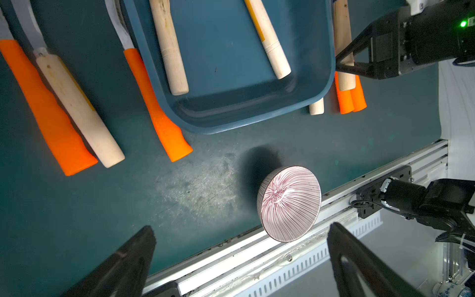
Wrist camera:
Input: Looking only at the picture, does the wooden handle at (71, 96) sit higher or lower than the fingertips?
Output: higher
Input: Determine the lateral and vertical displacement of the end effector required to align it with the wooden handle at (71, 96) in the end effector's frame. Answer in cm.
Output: 17.9 cm left and 5.1 cm up
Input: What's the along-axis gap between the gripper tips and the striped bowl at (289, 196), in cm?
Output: 16.7 cm
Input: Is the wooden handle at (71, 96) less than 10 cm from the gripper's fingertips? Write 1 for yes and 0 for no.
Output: 0
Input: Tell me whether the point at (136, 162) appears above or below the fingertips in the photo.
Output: above
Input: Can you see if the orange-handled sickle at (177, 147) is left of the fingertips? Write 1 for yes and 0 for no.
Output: 1
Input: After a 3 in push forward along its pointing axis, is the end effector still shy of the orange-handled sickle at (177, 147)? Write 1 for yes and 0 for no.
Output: 1
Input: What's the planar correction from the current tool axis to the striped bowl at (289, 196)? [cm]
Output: 9.8 cm right and 12.6 cm down
